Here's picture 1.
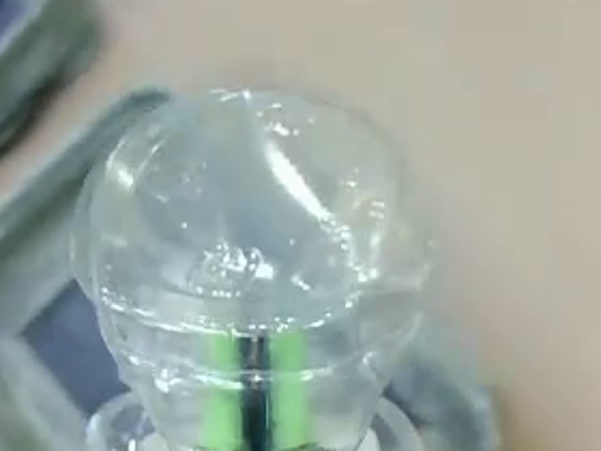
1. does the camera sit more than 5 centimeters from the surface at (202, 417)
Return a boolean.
true
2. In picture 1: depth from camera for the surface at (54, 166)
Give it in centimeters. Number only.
43.3
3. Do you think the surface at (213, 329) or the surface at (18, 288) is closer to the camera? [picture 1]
surface at (213, 329)
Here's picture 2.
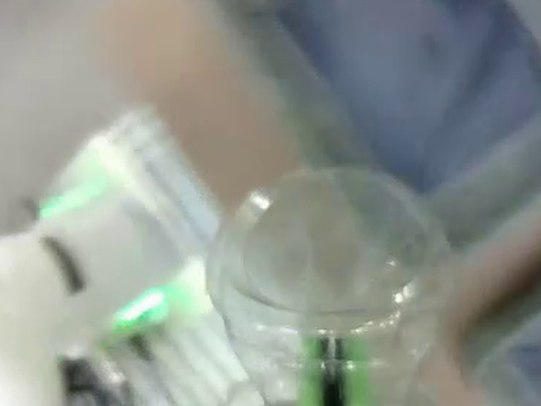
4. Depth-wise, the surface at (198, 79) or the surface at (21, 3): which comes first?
surface at (198, 79)
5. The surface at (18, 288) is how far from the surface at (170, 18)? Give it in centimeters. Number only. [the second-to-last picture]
20.6
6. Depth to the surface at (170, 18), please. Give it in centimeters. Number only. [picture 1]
51.0
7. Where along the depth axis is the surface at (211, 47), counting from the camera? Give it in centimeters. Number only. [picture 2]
44.7
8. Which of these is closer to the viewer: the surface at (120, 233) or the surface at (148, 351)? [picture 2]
surface at (120, 233)
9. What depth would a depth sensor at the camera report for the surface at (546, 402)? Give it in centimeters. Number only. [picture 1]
43.0
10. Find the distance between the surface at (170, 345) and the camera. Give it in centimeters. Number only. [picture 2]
63.3
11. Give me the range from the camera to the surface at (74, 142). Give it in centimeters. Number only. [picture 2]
119.6
